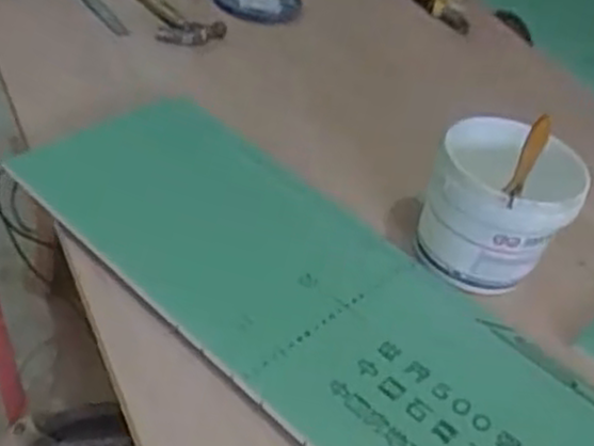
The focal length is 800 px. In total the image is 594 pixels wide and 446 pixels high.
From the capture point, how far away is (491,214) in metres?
0.883

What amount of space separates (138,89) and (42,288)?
75.9 cm

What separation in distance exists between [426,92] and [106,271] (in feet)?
2.551

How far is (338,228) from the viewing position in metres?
0.955

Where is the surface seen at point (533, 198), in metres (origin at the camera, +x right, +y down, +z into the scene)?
(0.241, -0.025, 0.871)

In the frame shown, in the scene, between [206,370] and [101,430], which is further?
[101,430]

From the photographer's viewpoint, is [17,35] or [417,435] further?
[17,35]

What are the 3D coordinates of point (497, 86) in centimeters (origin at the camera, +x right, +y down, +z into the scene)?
(34.2, -23.5, 145.4)

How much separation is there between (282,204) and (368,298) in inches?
6.81

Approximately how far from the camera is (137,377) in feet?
2.450

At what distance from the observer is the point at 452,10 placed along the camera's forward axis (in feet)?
5.180

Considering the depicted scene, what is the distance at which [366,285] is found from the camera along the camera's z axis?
2.912ft

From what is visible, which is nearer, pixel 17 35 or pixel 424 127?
pixel 17 35

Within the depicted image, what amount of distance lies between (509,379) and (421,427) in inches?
4.96

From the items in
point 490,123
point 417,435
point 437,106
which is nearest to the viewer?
point 417,435

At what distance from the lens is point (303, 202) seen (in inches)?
38.56

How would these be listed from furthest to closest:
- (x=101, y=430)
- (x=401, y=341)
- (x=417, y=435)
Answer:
(x=101, y=430) → (x=401, y=341) → (x=417, y=435)

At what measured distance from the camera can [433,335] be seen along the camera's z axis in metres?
0.861

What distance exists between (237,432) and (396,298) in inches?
9.86

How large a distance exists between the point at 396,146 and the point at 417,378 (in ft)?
2.392

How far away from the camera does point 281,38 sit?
4.427ft

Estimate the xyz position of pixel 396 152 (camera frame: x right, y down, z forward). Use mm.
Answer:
(174, -127, 1483)

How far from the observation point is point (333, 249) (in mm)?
927
